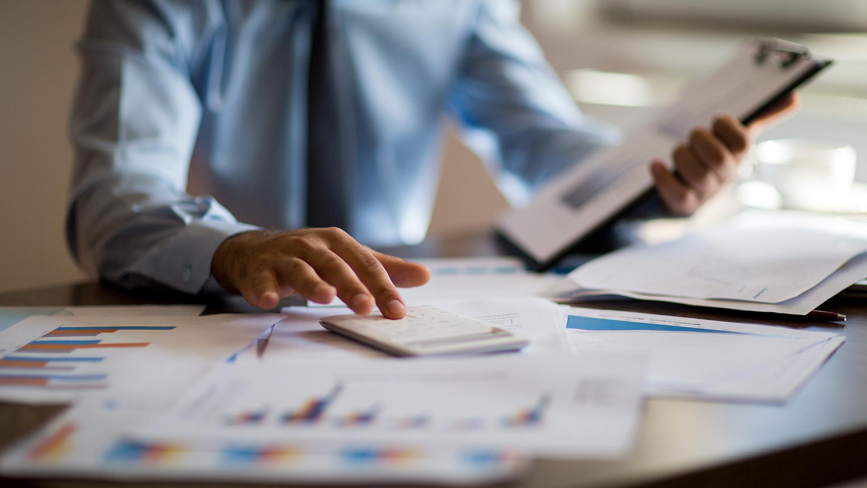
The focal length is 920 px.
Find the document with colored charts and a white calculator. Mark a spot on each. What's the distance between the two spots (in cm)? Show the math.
Document with colored charts: pixel (421, 405), depth ≈ 46.7 cm
White calculator: pixel (424, 332), depth ≈ 56.8 cm
Gap across the image ≈ 2.8 cm
Depth gap = 56.8 - 46.7 = 10.1 cm
Total distance = sqrt(gap across the image^2 + depth gap^2) = sqrt(2.8^2 + 10.1^2) = 10.5 cm
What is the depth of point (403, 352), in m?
0.537
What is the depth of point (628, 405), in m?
0.465
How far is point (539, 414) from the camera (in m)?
0.455
